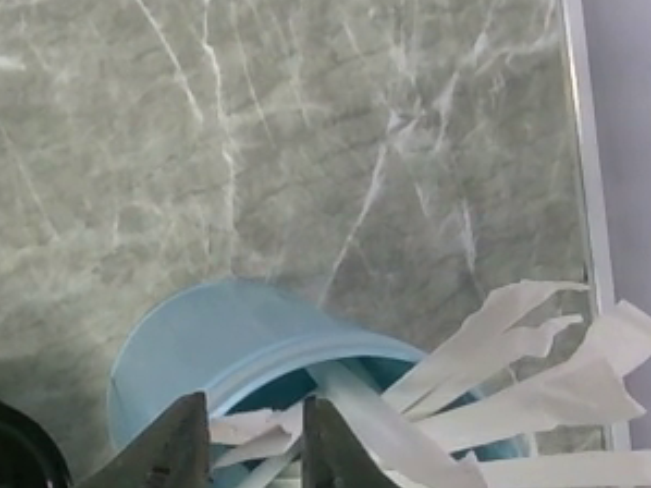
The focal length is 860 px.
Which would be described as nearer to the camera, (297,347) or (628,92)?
(297,347)

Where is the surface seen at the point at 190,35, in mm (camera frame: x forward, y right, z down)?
(353, -55, -84)

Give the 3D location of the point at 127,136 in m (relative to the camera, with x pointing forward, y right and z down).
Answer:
(0.347, -0.080, -0.043)

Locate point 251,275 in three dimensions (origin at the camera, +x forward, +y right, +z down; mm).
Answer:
(368, -32, 14)

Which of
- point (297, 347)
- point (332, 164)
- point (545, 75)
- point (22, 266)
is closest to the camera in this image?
point (297, 347)

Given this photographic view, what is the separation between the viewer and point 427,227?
39.1 cm

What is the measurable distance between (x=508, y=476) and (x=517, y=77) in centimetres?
23.2

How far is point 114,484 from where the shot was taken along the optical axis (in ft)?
0.328

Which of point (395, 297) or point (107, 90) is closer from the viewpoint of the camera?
point (107, 90)

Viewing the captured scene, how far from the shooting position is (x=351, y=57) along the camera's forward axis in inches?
14.75

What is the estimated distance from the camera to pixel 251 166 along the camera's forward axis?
364 millimetres

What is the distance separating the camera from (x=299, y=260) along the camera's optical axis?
37.3 cm

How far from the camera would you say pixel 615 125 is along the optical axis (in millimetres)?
430

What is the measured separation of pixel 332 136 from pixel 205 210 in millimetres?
64

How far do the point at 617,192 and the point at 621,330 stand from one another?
0.893 feet

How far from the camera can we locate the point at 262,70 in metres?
0.363

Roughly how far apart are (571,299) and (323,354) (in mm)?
237

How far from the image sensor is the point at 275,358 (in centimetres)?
21.5

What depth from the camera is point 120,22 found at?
344 mm

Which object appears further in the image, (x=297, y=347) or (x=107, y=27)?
(x=107, y=27)

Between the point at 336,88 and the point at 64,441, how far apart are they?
0.188 metres

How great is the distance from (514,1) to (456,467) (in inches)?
9.92

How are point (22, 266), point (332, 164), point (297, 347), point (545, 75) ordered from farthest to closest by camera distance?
point (545, 75)
point (332, 164)
point (22, 266)
point (297, 347)
